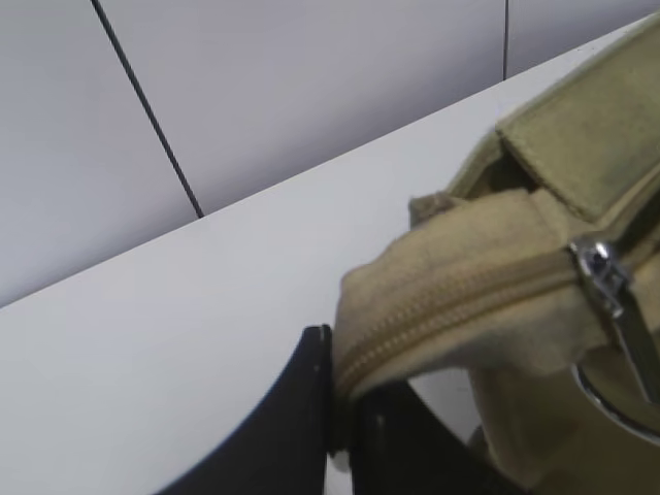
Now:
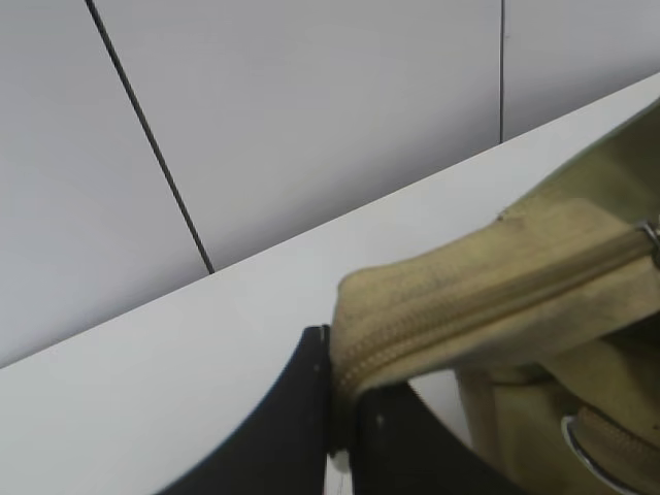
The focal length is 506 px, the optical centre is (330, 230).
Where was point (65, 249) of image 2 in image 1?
[42, 191]
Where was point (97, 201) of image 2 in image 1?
[73, 140]
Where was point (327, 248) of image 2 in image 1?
[321, 189]
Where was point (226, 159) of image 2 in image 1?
[211, 94]
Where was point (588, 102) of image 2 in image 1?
[597, 36]
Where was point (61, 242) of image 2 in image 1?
[37, 184]
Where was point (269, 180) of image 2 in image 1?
[258, 119]
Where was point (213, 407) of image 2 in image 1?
[204, 352]
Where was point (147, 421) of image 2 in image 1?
[136, 366]
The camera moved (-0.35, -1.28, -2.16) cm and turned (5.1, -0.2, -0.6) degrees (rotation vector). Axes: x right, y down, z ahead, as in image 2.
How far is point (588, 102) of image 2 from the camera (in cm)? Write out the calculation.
Same point in image 1: (597, 36)
Lens distortion: small
Corrected for the turn = (597, 36) rotated by (-5.1, 0.2, 0.6) degrees = (593, 88)
Disparity in y = 88 − 102 = -14 px
Pixels from centre = 88 − 230 = -142 px
Depth = (focal length × move down − pixels from centre × move ahead) ÷ disparity = (506 × (-1.28) − (-142) × (-2.16)) ÷ (-14) = (-647.68 − 306.72) ÷ (-14) = -954.4 ÷ (-14) = 68.2 cm
